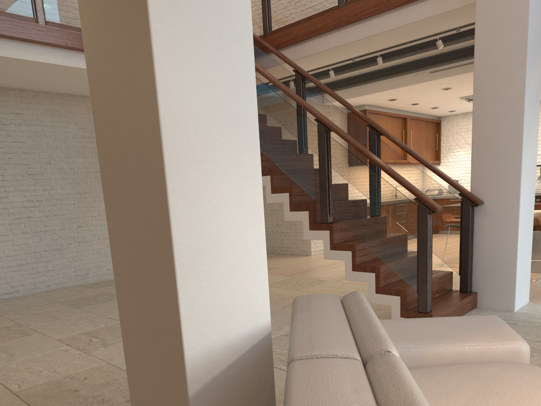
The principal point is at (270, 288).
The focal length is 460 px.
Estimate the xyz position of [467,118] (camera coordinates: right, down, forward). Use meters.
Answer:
(4.65, -4.02, 10.85)

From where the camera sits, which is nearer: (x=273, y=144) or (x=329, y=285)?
(x=273, y=144)

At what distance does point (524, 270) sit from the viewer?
446 cm

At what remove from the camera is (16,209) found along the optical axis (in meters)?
6.50

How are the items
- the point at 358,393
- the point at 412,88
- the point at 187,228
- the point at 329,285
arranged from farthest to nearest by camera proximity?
the point at 412,88 > the point at 329,285 > the point at 187,228 > the point at 358,393

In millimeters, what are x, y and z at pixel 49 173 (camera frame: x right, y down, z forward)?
(-3246, -1695, 6777)

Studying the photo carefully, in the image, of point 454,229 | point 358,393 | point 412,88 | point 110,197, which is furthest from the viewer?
point 412,88

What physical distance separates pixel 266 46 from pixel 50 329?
4.18 m

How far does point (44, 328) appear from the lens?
485 centimetres

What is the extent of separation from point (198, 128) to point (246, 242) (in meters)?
0.45

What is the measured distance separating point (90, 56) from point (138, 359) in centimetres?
115

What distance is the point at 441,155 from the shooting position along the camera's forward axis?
37.5 feet

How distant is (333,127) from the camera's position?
4219mm

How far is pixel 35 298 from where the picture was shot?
21.2ft

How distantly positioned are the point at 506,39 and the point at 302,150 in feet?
6.51

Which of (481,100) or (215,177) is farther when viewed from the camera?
(481,100)

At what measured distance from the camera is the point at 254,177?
1.79 m

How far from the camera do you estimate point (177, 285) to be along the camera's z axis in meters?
1.58

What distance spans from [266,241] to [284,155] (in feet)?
16.3

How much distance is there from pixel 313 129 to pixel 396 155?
1006mm

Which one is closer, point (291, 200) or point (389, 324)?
point (389, 324)

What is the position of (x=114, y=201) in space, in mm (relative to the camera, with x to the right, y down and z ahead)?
(-598, -334, 1763)

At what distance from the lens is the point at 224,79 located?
64.3 inches
